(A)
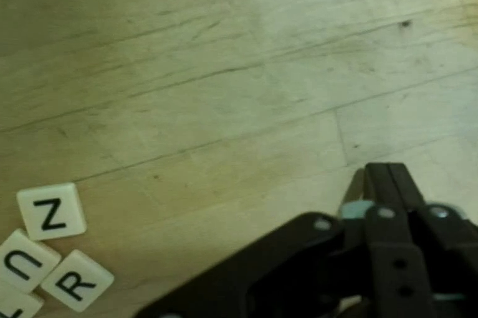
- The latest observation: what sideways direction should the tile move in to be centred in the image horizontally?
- right
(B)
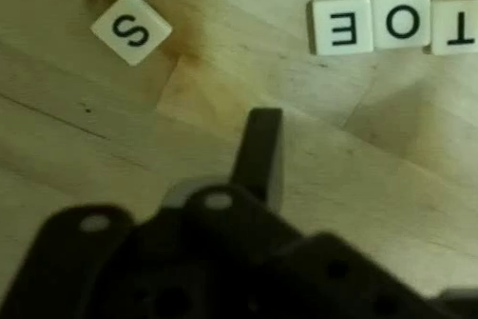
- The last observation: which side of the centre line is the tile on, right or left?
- left
